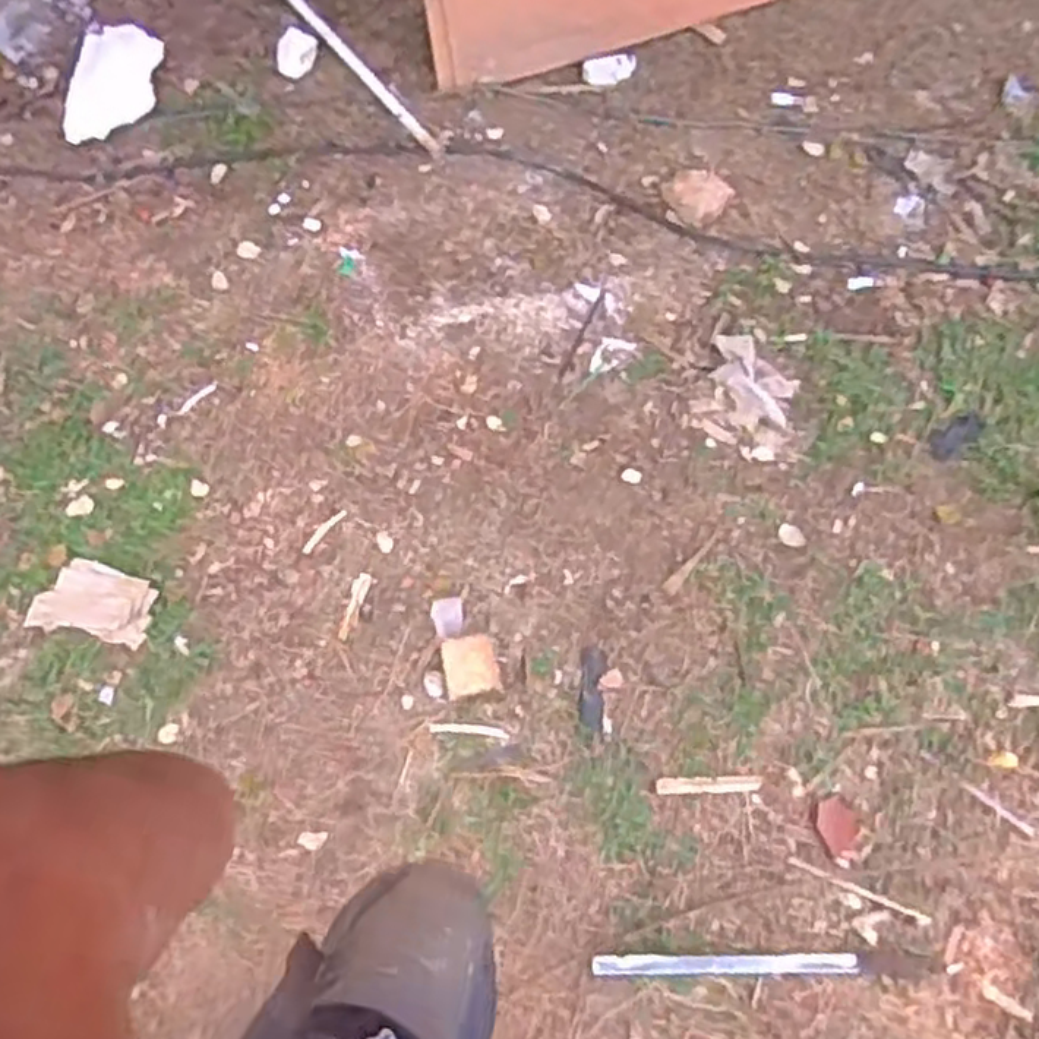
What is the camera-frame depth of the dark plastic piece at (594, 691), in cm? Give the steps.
Edges: (595, 646), (590, 734)
Physical span across the view ≈ 12.6 cm
Span in the image = √((595 - 590)² + (734 - 646)²) = 88 px
Focal length ≈ 960 px
Depth = focal length · physical span / span in the image = 960 · 12.6 / 88 = 137.5 cm
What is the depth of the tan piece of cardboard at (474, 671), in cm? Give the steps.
Edges: (465, 635), (476, 697)
Physical span across the view ≈ 8.9 cm
Span in the image = √((476 - 465)² + (697 - 635)²) = 63 px
Depth = focal length · physical span / span in the image = 960 · 8.9 / 63 = 135.6 cm
